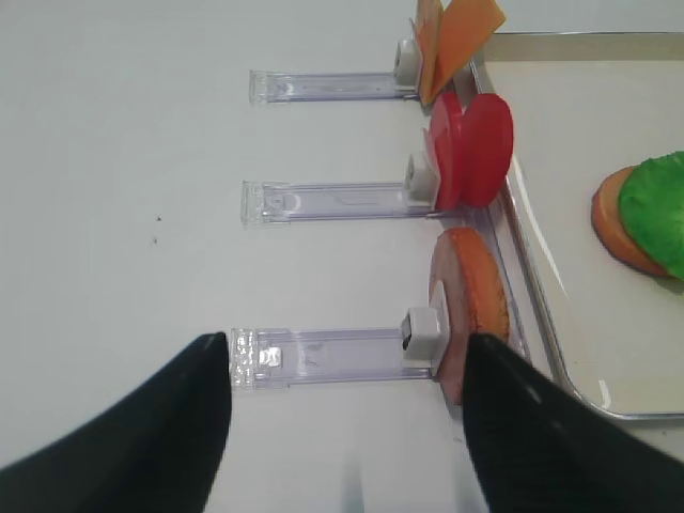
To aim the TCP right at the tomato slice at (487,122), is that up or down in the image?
up
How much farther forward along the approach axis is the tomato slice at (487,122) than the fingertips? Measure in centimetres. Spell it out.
twenty-five centimetres
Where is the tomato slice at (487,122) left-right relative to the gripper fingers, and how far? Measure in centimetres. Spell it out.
right ten centimetres
